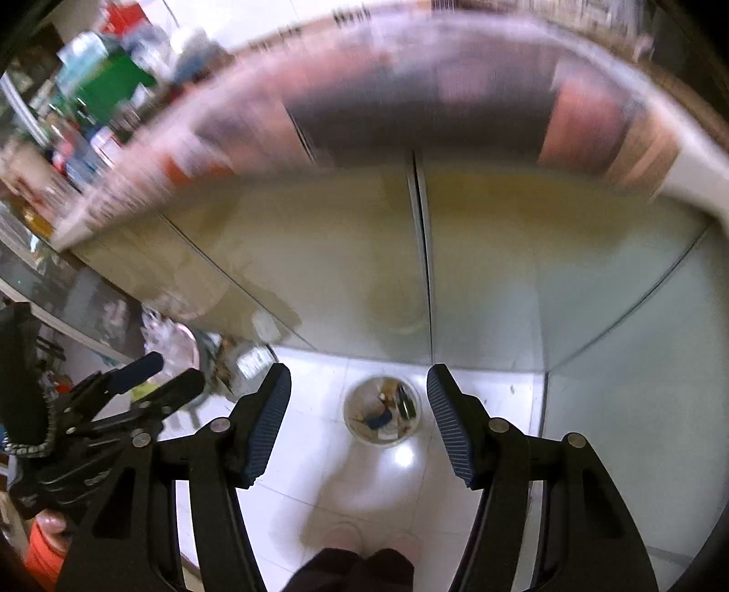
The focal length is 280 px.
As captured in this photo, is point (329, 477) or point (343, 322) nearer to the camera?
point (343, 322)

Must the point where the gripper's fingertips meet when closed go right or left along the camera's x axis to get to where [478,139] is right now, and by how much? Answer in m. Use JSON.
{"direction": "right", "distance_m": 0.065}

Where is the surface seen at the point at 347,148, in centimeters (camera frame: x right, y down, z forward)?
(-0.5, -9.2, 15.1)

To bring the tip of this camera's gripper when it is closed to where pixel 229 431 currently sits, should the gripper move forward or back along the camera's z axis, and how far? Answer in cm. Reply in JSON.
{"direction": "back", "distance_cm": 5.8}

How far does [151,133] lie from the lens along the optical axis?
30.6 centimetres

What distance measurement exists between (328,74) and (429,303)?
0.314 metres

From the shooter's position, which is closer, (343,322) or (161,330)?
(343,322)

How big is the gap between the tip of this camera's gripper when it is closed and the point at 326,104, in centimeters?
14.9

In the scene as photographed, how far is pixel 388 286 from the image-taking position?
36.1 cm

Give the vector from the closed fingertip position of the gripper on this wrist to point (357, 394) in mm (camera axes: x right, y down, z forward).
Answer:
(3, 202, 561)

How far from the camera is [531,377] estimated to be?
0.676m

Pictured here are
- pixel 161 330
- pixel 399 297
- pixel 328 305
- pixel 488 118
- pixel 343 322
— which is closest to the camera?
pixel 488 118

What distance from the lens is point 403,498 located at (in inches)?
24.78

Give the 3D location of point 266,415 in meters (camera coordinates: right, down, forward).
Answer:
(-0.030, 0.039, 0.086)

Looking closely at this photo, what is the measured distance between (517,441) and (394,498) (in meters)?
0.768

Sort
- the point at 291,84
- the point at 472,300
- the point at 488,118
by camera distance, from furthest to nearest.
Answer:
the point at 472,300 → the point at 291,84 → the point at 488,118

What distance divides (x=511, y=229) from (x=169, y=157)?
0.306 metres

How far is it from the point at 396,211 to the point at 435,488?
0.731m

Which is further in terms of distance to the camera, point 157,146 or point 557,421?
point 557,421

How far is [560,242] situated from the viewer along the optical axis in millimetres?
205

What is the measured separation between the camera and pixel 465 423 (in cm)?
7.8

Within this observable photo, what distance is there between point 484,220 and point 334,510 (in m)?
0.832

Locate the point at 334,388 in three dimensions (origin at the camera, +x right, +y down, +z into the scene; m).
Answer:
(-0.067, 0.267, 0.828)

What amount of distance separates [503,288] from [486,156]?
0.687ft

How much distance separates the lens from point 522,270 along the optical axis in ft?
0.854

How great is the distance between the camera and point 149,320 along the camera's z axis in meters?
0.884

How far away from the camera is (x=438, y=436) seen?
2.252ft
